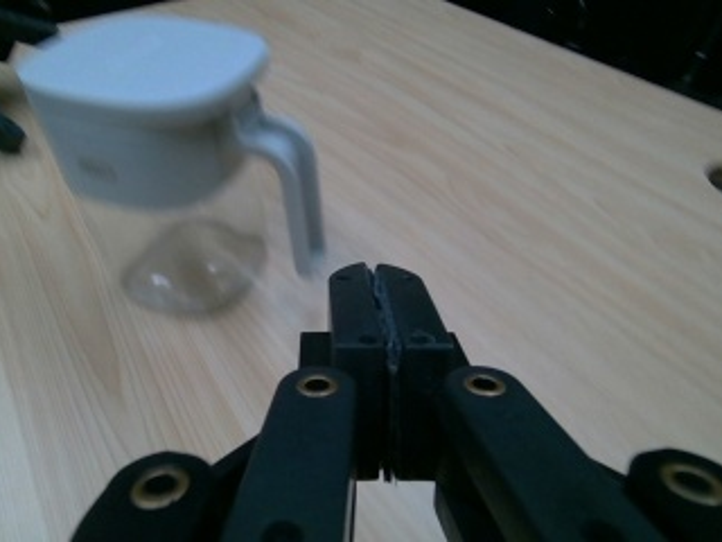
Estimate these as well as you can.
Query: Could you estimate how far the jug at [177, 170] is from the camera?
a: 37 cm
b: 18 cm
c: 9 cm
d: 4 cm
Result: b
Query: Tell me the distance between the camera and pixel [249, 249].
a: 28 cm
b: 103 cm
c: 67 cm
d: 43 cm
Result: a
Query: Under 20 cm from the camera, pixel [256, 175]?
a: No
b: Yes
Result: a
Query: Distance to pixel [3, 344] exceeds distance to pixel [416, 457] by how much?
a: 14 cm
b: 22 cm
Result: a
